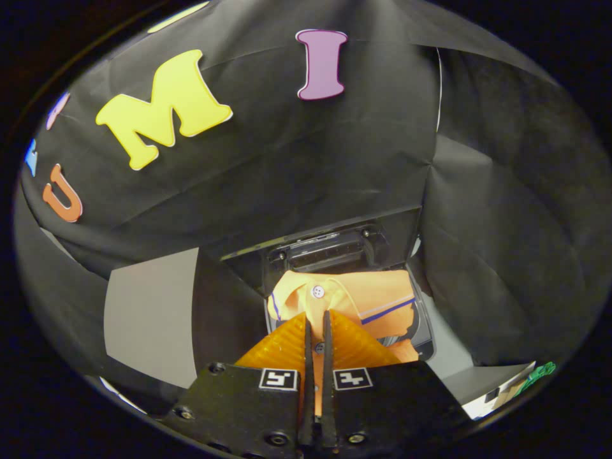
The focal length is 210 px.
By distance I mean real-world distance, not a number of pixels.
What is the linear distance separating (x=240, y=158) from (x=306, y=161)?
0.206m

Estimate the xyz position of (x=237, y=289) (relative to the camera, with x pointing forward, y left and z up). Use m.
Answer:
(0.407, 0.149, -0.147)

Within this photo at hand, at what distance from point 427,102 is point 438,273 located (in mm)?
822

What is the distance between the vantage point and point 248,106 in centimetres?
41.4

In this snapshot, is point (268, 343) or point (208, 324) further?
point (208, 324)

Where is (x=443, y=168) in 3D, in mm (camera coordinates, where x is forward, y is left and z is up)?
(576, -479, 252)

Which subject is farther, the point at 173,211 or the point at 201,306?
the point at 173,211

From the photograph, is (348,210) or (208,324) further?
(348,210)

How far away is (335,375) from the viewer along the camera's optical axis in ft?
0.199

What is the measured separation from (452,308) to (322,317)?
100.7cm

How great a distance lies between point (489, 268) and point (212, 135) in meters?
1.011

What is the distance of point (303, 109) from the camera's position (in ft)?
1.521

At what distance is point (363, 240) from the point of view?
1.151ft

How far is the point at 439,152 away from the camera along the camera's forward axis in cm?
56.1

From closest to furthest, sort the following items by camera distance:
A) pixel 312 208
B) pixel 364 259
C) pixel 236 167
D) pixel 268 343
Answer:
pixel 268 343
pixel 364 259
pixel 236 167
pixel 312 208

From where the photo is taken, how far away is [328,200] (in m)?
0.746

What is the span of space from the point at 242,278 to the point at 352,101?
0.596 meters

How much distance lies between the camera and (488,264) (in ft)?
1.638

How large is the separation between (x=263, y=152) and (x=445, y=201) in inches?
25.76

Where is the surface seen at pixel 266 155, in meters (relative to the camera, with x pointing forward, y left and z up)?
(0.563, 0.120, 0.248)

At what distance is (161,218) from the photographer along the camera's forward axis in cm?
62.2

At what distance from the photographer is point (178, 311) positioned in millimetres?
261

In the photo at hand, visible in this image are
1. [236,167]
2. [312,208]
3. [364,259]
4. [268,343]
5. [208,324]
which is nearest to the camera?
[268,343]
